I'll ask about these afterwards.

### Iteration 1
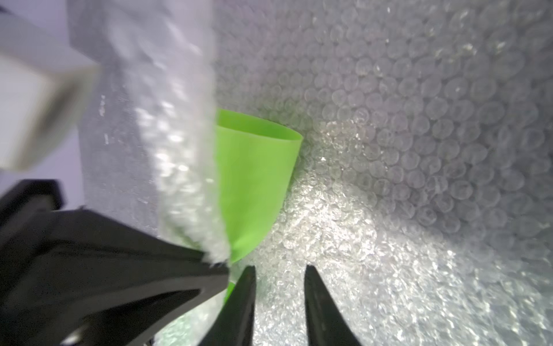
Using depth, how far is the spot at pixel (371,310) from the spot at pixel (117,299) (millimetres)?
152 mm

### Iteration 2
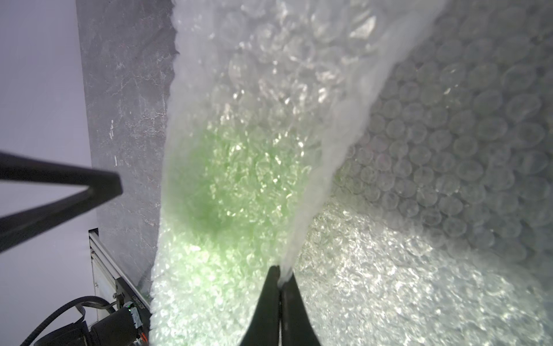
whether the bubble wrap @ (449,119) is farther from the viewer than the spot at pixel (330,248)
no
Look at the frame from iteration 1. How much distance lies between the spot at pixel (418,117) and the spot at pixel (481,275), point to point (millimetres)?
88 mm

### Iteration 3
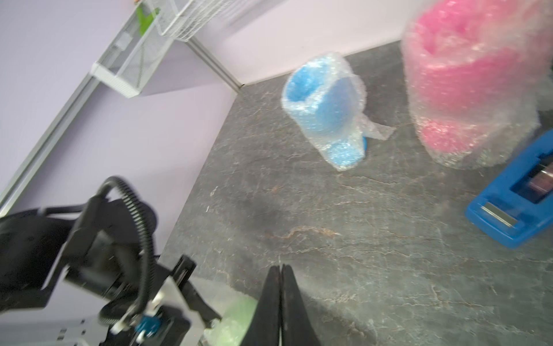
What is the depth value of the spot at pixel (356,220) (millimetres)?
319 mm
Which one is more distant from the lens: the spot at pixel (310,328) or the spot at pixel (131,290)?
the spot at pixel (131,290)
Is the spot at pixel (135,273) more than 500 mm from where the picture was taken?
no

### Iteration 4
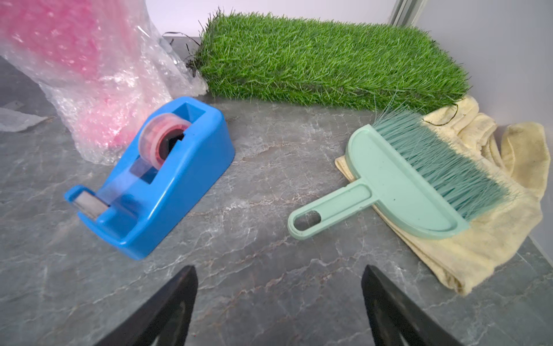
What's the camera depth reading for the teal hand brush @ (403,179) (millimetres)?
179 mm
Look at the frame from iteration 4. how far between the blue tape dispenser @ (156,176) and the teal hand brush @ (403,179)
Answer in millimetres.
207 mm
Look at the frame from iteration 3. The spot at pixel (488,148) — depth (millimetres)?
238 mm
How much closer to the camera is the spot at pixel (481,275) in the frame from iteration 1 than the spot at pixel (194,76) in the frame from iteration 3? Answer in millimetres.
656 mm
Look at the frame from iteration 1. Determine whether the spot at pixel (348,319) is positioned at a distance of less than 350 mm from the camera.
yes
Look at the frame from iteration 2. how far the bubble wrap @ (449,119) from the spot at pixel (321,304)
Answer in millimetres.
145 mm
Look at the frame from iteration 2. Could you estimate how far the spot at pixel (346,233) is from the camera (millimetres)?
136 mm
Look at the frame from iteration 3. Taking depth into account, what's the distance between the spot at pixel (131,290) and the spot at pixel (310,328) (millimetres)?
254 mm
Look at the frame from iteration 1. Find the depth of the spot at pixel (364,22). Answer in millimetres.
122 mm
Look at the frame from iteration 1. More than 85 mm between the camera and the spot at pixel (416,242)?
yes
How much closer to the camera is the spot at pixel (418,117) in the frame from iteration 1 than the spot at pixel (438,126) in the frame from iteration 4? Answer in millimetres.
115 mm
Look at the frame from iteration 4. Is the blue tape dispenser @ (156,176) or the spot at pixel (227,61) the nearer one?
the blue tape dispenser @ (156,176)
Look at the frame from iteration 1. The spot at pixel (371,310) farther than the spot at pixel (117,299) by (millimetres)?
64 mm
